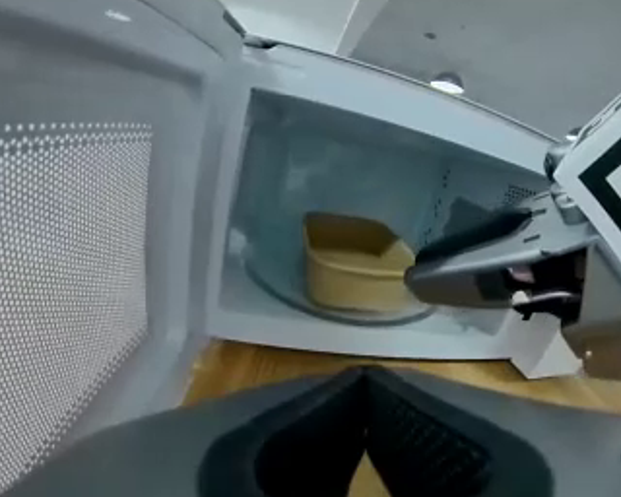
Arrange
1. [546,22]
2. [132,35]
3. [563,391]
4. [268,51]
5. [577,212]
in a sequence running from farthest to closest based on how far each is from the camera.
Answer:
[546,22], [563,391], [268,51], [577,212], [132,35]

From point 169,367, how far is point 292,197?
33.6cm

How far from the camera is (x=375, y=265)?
0.346 metres

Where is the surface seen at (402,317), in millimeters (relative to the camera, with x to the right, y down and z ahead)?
(87, 67, 269)

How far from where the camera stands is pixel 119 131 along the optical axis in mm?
96

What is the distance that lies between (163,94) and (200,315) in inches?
6.14

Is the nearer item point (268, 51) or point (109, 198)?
point (109, 198)

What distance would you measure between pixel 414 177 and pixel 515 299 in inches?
13.51

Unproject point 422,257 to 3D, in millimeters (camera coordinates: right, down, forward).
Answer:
(80, 7, 200)

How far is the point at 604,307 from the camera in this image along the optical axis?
91 millimetres

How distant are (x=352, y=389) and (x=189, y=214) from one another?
0.124 m

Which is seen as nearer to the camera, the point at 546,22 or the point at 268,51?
the point at 268,51

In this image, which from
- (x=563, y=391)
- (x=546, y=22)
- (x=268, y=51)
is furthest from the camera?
(x=546, y=22)

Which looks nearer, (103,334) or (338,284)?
(103,334)

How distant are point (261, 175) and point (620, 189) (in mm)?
404

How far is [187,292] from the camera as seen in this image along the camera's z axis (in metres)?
0.184

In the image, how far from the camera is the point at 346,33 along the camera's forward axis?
2.599 meters

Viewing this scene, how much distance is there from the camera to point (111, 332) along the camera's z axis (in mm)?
124

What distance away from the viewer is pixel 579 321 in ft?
0.340

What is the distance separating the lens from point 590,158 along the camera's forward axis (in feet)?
0.245

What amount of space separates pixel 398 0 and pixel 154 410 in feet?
14.224

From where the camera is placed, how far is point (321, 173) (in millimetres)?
455

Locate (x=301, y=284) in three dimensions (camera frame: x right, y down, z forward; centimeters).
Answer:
(-0.9, 3.5, 28.3)
